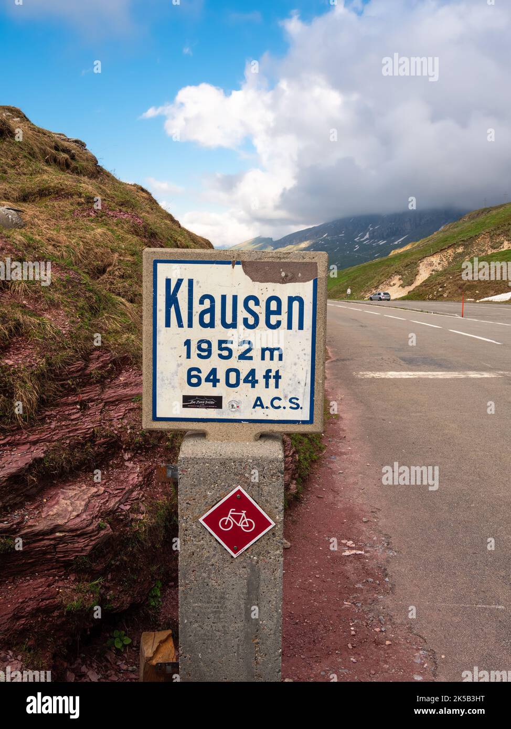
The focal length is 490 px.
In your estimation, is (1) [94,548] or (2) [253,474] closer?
(2) [253,474]

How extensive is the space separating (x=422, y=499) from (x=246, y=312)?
3.90 metres

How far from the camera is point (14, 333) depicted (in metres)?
5.02

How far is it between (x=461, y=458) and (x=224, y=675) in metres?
4.76

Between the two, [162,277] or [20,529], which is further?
[20,529]

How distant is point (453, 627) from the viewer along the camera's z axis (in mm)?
3621

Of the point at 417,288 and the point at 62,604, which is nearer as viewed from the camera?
the point at 62,604

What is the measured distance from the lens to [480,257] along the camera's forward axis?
58.8m

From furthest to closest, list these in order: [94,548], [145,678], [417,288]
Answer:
[417,288]
[94,548]
[145,678]

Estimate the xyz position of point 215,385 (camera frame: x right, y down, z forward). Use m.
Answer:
(-0.22, 0.12, 2.77)

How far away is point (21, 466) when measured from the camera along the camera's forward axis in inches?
153

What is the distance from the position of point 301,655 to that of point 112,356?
3.51 m

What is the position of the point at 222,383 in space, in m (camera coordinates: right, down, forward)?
(-0.18, 0.10, 2.77)

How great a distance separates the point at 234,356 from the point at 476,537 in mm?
3450

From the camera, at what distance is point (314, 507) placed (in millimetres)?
5520

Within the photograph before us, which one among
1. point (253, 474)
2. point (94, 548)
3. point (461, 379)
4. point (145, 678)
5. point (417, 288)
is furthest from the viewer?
point (417, 288)

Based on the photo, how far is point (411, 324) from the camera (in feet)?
67.9

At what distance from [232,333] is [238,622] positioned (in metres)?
1.60

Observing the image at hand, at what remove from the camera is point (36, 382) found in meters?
4.61

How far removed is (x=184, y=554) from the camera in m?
2.72

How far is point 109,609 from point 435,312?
27.3m

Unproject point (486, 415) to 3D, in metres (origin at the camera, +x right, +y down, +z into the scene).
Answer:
(3.83, 0.84, 8.20)

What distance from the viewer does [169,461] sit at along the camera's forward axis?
4.70 m
